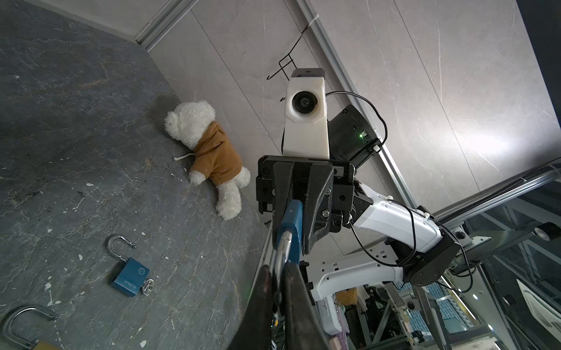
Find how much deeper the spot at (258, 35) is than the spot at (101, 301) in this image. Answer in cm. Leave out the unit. 37.7
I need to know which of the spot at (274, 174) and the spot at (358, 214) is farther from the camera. spot at (358, 214)
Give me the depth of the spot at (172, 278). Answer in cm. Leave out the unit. 33.7
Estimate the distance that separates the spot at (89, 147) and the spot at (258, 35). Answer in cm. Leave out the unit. 52.9
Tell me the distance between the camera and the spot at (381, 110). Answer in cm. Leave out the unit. 63.0
